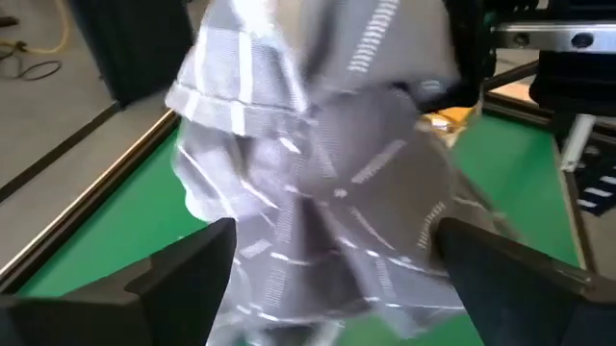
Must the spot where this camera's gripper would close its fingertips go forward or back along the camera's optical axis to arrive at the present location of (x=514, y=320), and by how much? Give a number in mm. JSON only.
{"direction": "back", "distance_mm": 37}

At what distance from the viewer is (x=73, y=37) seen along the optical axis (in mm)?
2175

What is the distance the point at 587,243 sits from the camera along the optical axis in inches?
20.16

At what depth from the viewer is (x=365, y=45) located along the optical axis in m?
0.101

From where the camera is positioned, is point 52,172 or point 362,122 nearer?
point 362,122

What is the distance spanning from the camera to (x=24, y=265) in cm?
39.4

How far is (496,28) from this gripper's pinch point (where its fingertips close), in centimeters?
11.3

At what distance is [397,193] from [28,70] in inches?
102.61

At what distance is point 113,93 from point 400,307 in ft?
6.568

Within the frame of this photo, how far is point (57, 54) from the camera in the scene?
203.7 cm

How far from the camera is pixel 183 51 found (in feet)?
6.114

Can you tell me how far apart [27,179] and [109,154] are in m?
0.349

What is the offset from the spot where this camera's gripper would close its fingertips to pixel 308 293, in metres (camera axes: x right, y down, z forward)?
(-0.011, 0.025, 0.007)

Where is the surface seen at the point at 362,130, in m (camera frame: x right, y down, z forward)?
(0.018, -0.016, 0.107)

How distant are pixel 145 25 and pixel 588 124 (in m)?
1.876

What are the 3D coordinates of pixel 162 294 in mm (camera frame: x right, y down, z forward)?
(-31, 24, 64)

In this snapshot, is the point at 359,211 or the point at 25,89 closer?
the point at 359,211

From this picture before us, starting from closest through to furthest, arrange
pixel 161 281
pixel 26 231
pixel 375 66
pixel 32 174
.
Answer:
pixel 161 281 < pixel 375 66 < pixel 26 231 < pixel 32 174

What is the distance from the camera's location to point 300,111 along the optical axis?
102mm

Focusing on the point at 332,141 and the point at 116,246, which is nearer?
the point at 332,141

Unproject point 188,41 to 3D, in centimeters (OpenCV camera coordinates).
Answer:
(-73.2, -80.4, 185.0)

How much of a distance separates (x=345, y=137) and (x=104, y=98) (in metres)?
2.149

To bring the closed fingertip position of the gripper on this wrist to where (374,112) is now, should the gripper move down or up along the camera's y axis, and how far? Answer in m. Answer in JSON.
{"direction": "up", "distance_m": 0.041}

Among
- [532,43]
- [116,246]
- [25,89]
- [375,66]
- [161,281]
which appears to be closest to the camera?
[161,281]

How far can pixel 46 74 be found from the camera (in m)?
1.902

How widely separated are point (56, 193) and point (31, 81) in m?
0.930

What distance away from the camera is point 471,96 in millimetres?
153
